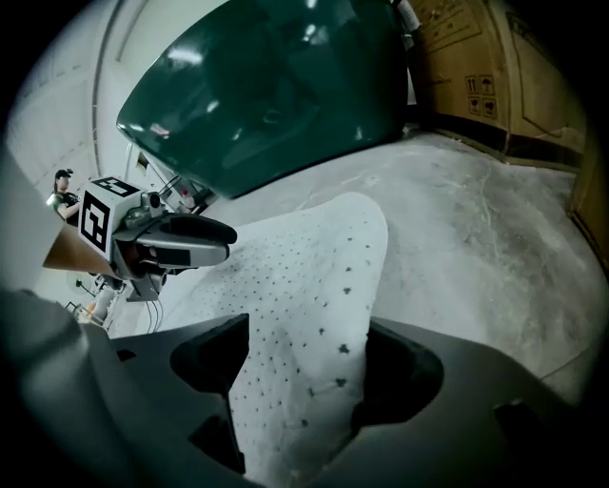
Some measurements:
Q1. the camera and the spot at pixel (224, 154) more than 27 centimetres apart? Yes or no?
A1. Yes

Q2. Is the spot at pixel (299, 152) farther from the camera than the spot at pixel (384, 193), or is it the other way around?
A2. spot at pixel (299, 152)

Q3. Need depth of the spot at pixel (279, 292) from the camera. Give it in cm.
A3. 15.0

